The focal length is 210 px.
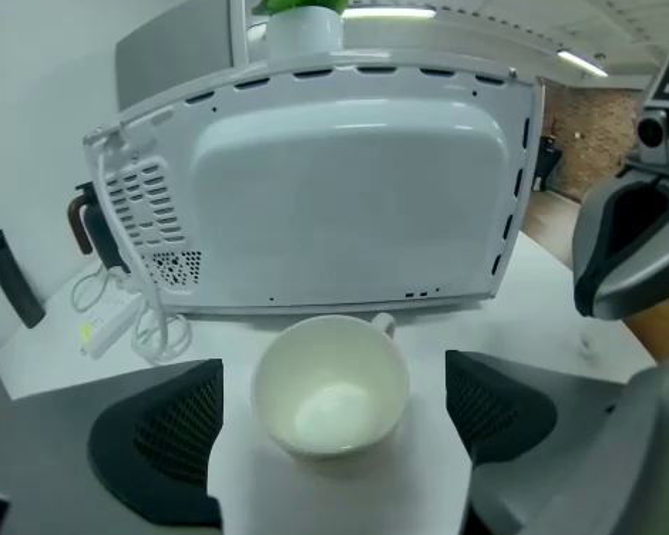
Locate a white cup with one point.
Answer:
[330, 386]

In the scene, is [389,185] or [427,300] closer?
[389,185]

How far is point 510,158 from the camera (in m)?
0.137

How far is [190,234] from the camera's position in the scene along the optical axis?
180 millimetres

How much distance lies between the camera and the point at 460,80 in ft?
0.364

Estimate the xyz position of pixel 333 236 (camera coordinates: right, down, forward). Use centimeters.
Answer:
(-0.1, -2.4, 16.5)

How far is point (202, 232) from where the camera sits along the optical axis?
169mm

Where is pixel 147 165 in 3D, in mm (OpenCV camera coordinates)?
(-170, -89, 147)

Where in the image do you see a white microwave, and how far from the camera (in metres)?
(338, 204), 0.148 metres

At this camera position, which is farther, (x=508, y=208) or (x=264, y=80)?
(x=508, y=208)

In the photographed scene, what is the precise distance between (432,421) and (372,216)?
17.0cm

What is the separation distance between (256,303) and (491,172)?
9.52 inches

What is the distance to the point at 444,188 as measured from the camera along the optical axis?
13.5 cm

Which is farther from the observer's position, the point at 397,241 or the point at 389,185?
the point at 397,241

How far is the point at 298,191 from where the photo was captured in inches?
5.62

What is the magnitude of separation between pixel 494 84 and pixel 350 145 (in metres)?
0.130

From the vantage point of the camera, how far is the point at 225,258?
7.29 inches

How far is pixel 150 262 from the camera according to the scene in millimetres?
203

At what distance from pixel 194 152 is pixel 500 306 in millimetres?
358
